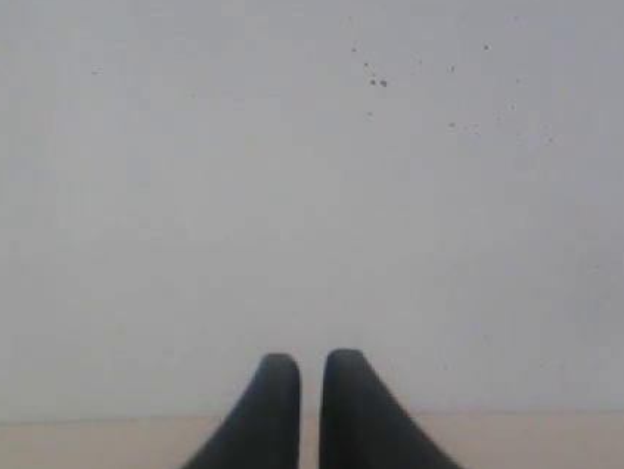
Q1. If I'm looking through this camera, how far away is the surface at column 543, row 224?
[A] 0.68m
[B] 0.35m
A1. [A]

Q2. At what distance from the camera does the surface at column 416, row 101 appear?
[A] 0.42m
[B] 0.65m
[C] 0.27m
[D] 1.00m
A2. [B]

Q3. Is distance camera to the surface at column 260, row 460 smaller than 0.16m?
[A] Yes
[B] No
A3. [A]

